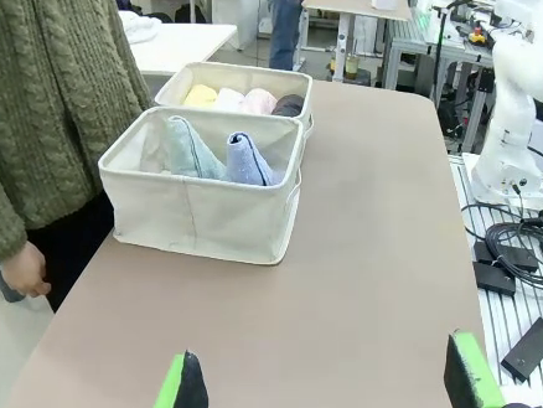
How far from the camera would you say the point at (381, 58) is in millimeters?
3321mm, roughly.
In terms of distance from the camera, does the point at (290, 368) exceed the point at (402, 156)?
No
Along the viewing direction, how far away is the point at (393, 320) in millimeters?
I'd estimate 589mm.
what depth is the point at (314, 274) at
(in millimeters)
I'd say 653mm.
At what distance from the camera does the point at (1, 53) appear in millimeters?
Around 519mm.
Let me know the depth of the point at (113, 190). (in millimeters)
That's 627mm.
